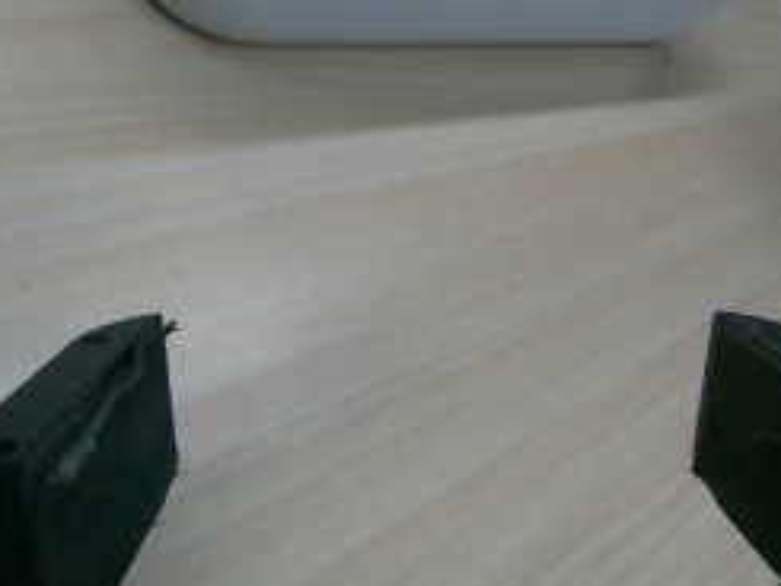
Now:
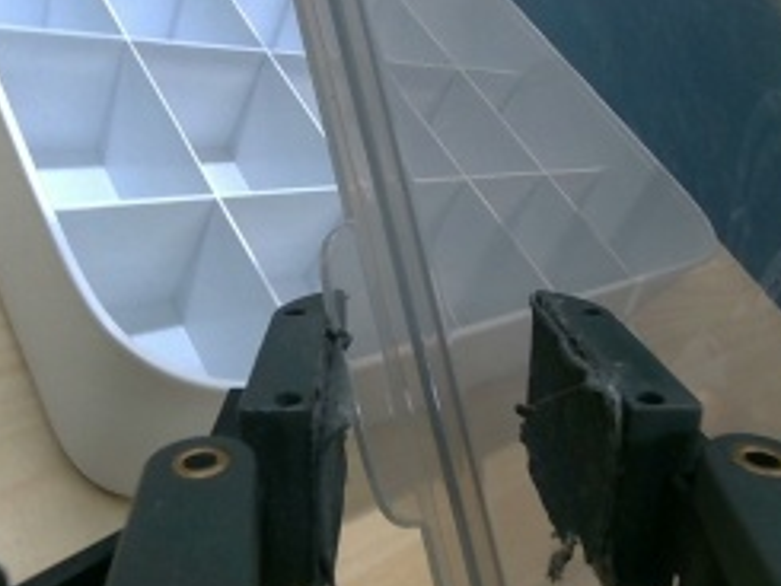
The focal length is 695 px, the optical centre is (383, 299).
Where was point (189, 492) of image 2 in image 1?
on the gripper
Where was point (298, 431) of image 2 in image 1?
on the gripper
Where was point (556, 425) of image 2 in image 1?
on the gripper
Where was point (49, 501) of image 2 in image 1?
[144, 36]
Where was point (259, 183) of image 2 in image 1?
out of view
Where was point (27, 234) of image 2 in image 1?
out of view
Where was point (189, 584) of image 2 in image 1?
on the gripper
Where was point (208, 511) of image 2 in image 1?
on the gripper
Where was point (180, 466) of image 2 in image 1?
on the gripper
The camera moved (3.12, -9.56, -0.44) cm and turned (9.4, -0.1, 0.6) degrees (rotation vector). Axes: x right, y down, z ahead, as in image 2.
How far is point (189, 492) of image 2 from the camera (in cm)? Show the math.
Match in image 1: it moves with the camera, so can't triangulate
Depth by eye ≈ 6.5 cm
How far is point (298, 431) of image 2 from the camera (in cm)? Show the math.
Match in image 1: it moves with the camera, so can't triangulate
Depth by eye ≈ 7.3 cm
